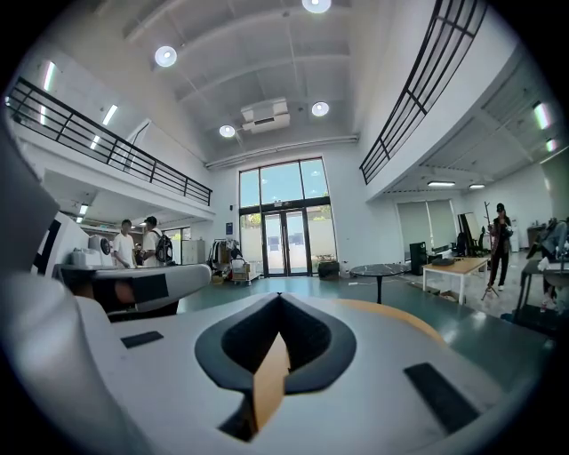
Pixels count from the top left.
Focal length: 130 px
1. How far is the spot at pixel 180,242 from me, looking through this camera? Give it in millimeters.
About 5481 millimeters from the camera.
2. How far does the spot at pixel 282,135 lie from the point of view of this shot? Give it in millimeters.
Estimated at 4506 millimeters.
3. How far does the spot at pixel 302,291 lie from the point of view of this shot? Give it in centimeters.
That's 303.2 centimeters.
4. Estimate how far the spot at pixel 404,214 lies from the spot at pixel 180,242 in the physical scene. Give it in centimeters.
Just about 922.6 centimeters.
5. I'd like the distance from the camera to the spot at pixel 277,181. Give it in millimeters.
4932 millimeters from the camera.
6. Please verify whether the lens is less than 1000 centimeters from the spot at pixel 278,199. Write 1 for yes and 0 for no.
1
